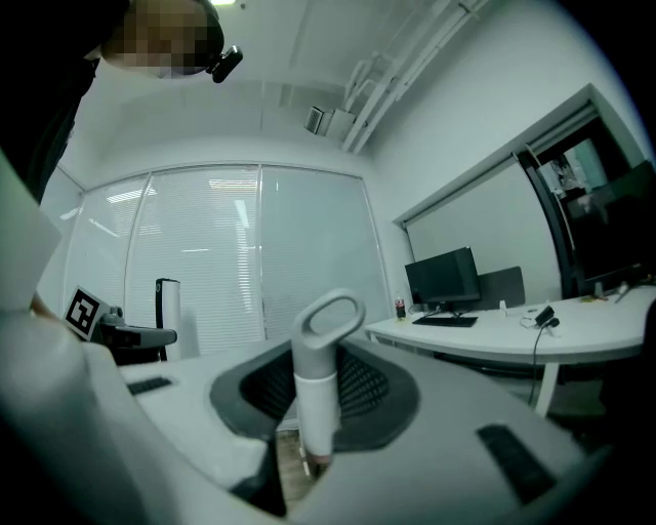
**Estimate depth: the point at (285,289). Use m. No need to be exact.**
approx. 1.15 meters

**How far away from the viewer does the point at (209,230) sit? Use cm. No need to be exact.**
approx. 105 centimeters

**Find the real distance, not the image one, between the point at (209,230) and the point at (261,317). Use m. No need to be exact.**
approx. 0.79 meters

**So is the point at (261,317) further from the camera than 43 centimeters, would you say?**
yes

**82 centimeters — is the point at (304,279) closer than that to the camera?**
no

